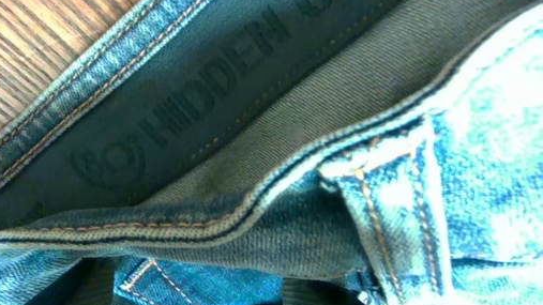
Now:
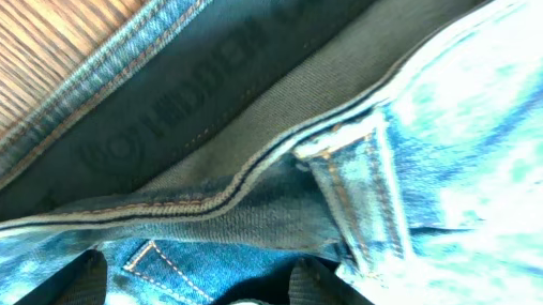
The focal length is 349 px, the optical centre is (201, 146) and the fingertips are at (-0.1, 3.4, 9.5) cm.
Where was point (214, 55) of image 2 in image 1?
[226, 52]
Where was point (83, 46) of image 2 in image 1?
[74, 42]
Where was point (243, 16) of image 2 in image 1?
[261, 6]
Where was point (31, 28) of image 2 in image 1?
[15, 22]
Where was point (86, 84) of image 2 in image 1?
[77, 84]
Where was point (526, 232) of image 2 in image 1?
out of view
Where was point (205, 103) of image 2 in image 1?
[214, 107]
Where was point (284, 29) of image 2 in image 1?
[308, 22]
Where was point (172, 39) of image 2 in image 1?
[178, 32]
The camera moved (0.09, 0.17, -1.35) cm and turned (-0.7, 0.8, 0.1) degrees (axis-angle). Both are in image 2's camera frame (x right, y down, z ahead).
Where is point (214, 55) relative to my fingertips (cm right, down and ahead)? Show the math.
Same point in image 1: (226, 52)
Lens distortion: small
Without the rotation = (226, 52) rotated by (0.7, -0.8, -0.1) degrees = (221, 47)
Parallax in y = 47 - 55 = -8 px, too small to triangulate
Depth ≈ 9.8 cm
Right of the camera = (x - centre x) * depth / focal length = (214 - 201) * 9.8 / 349 = 0.4 cm
Down from the camera = (y - centre y) * depth / focal length = (55 - 146) * 9.8 / 349 = -2.6 cm
Offset = (right, down, depth) - fingertips = (0.4, -2.6, 9.8) - (-0.1, 3.4, 9.5) = (0.5, -6.0, 0.3) cm
If I closed now, would that point be between the fingertips? no
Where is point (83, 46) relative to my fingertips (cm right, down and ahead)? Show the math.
Same point in image 1: (74, 42)
Lens distortion: small
Without the rotation = (74, 42) rotated by (0.7, -0.8, -0.1) degrees = (68, 37)
Parallax in x = 68 - 83 = -15 px
Pixels from centre = 68 - 201 = -133 px
Depth = (focal length * move right - pixels from centre * move ahead) / parallax = (349 * 0.09 - (-133) * (-1.35)) / (-15) = (31.41 - 179.55) / (-15) = -148.14 / (-15) = 9.9 cm
Right of the camera = (x - centre x) * depth / focal length = (83 - 201) * 9.9 / 349 = -3.3 cm
Down from the camera = (y - centre y) * depth / focal length = (46 - 146) * 9.9 / 349 = -2.8 cm
Offset = (right, down, depth) - fingertips = (-3.3, -2.8, 9.9) - (-0.1, 3.4, 9.5) = (-3.2, -6.2, 0.4) cm
If I closed now, would that point be between the fingertips? no
